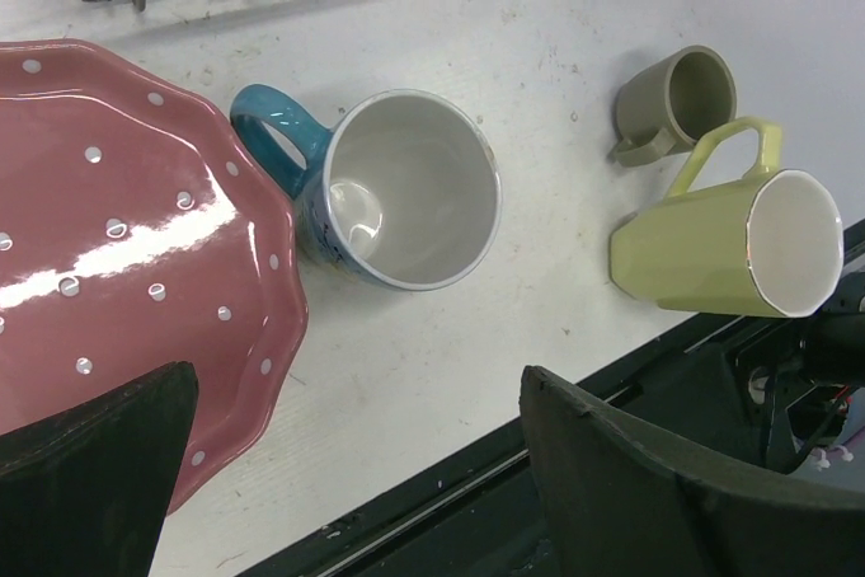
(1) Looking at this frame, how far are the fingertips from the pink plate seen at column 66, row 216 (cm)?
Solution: 15.4 centimeters from the fingertips.
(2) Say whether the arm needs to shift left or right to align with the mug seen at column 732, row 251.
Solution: Right, no doubt.
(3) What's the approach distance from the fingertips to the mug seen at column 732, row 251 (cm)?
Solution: Estimated 13.6 centimeters.
